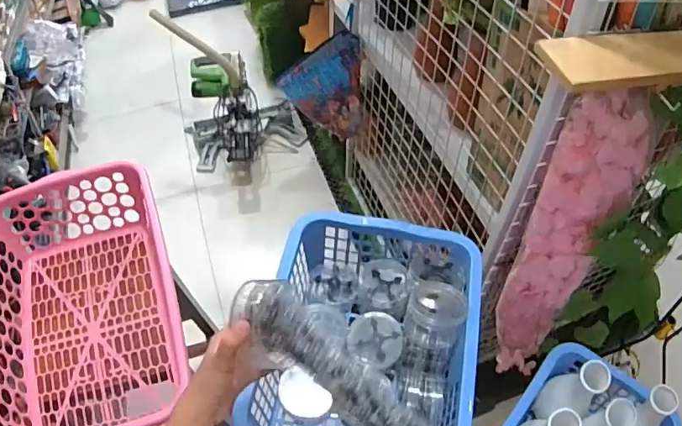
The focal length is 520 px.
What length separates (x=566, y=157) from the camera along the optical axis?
0.70m

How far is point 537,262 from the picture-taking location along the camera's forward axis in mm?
808

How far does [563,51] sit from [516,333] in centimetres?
57.6

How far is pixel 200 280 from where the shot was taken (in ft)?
5.56

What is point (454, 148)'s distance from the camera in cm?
108.9

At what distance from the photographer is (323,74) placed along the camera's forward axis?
147.1 centimetres

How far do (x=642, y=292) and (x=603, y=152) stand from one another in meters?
0.39

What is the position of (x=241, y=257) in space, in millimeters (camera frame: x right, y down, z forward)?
(-344, 153, 1751)

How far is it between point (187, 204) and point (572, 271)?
4.882ft

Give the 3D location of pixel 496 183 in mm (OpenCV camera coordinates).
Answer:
(303, -57, 974)

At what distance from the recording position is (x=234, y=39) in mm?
2659

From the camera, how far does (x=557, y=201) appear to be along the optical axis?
28.67 inches

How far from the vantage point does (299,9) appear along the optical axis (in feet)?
6.91

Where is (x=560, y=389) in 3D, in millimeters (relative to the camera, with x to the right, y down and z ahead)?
(390, 313, 814)

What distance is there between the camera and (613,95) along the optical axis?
61.7 cm
